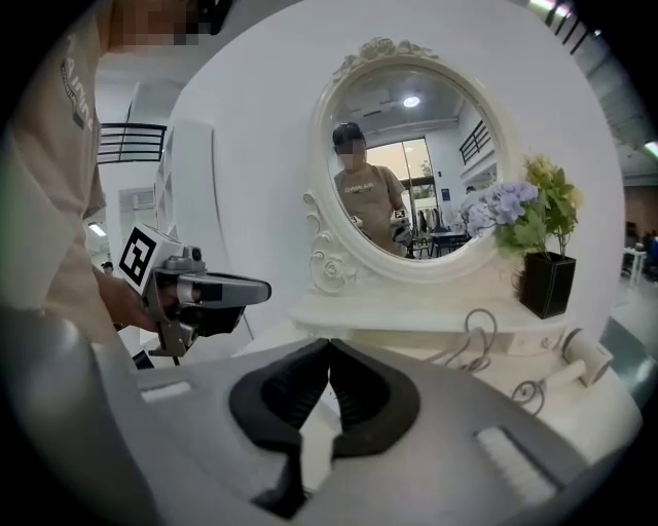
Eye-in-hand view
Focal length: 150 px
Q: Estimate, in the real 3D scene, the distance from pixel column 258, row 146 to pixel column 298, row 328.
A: 73.5cm.
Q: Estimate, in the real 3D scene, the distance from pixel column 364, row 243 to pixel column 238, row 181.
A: 70.6cm.
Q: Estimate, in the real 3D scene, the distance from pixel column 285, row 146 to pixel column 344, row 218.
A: 37.5cm.
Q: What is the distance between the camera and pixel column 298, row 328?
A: 42.2cm.
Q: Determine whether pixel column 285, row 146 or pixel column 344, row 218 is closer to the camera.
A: Pixel column 344, row 218.
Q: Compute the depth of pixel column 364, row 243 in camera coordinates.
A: 39.9cm.
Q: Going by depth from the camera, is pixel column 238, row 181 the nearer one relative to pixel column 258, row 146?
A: No.
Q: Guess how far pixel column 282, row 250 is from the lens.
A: 60.8cm.
